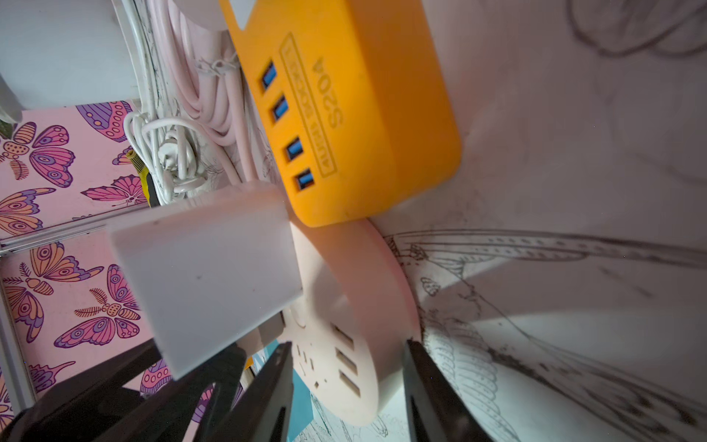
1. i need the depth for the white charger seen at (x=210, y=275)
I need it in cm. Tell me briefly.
The white charger seen at (x=210, y=275) is at a depth of 7.6cm.
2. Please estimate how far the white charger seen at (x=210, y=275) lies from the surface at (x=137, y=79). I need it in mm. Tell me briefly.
distance from the white charger seen at (x=210, y=275) to the surface at (x=137, y=79) is roughly 343mm
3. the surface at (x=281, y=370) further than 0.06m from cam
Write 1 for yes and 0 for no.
1
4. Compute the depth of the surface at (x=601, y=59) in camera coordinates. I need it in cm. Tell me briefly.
From the viewpoint of this photo, the surface at (x=601, y=59) is 4.7cm away.
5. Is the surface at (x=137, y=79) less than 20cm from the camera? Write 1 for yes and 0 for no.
0
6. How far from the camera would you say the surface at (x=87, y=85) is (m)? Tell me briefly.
The z-distance from the camera to the surface at (x=87, y=85) is 0.289m.
